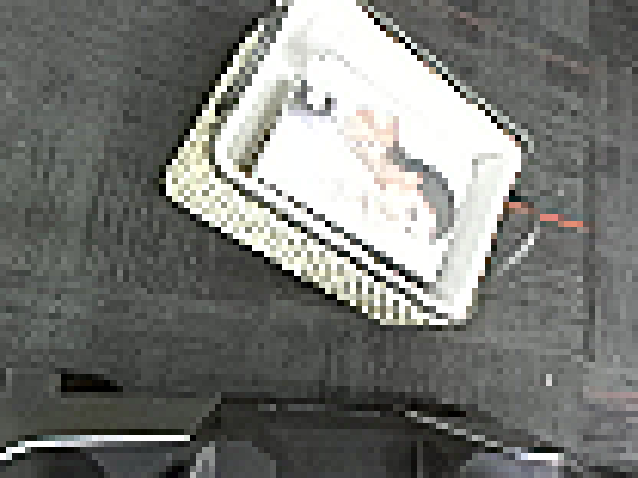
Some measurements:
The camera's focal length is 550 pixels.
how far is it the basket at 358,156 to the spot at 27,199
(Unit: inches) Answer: 15.9 inches.
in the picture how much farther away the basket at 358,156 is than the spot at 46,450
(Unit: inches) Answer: 12.4 inches.
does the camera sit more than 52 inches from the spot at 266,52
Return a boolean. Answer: False
